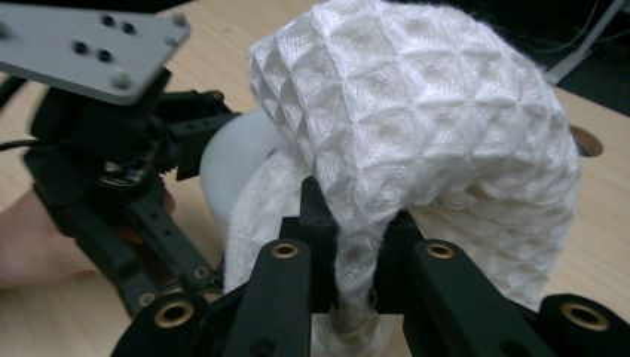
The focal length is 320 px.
If I'm looking through this camera, how far away is the spot at pixel column 445, row 18?
Maybe 77 mm.
At what distance from the camera does the spot at pixel column 250, row 124 appear?
About 163 mm from the camera.
How far off is the spot at pixel column 410, row 110 from whoever took this picture?
That's 68 mm.
